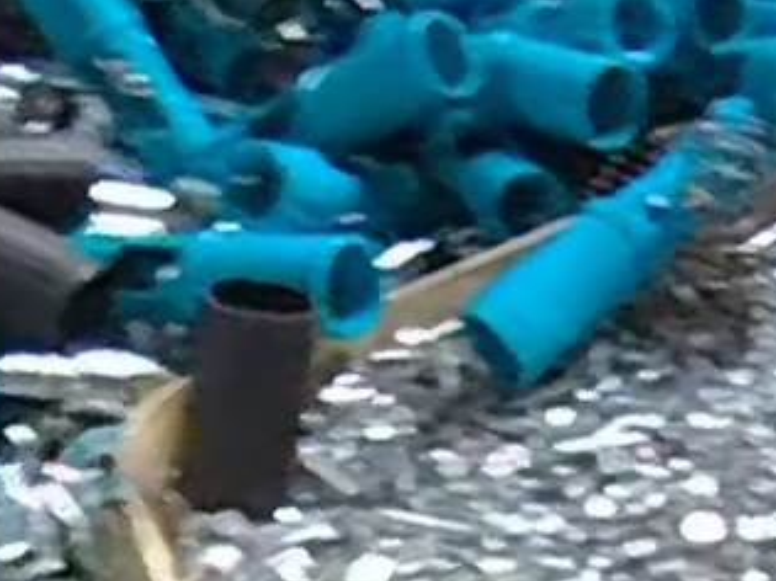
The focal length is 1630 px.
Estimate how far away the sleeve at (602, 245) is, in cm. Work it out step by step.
Endpoints: (481, 362), (759, 117)
True span ≈ 11.1 cm
Span in the image = √((759 − 481)² + (362 − 117)²) = 371 px
Distance from the camera = focal length × true span ÷ span in the image = 1630 × 11.1 ÷ 371 = 48.8 cm
